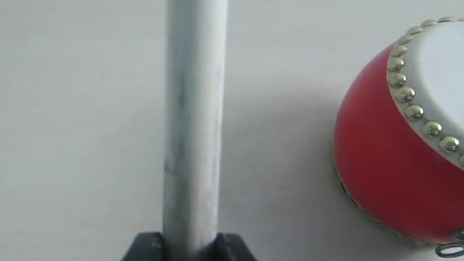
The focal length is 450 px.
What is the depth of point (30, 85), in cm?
34.4
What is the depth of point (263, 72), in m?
0.383
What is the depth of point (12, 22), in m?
0.374
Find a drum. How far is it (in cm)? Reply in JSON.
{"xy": [408, 136], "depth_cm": 25.3}
